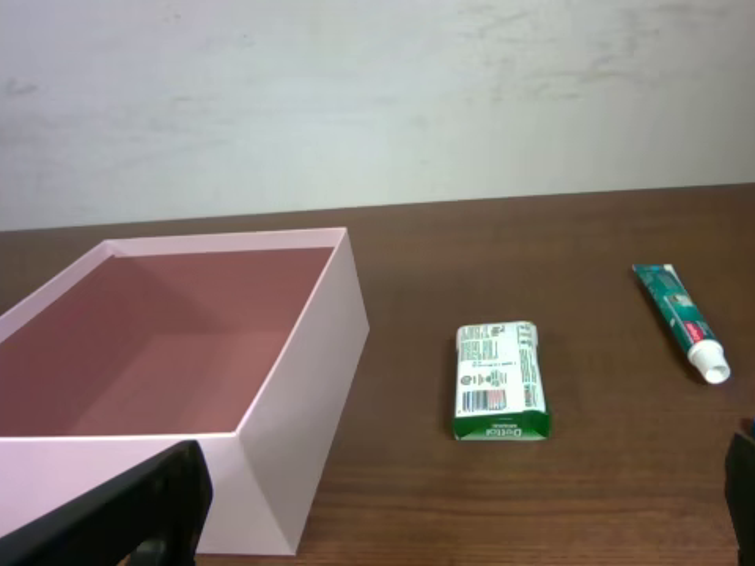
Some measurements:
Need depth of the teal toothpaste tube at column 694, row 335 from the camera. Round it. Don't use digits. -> thirty-four centimetres
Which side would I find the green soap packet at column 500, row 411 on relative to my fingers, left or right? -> right
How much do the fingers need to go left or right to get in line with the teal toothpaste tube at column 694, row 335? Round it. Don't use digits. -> right: sixteen centimetres
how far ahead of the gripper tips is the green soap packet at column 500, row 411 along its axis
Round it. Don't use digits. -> sixteen centimetres
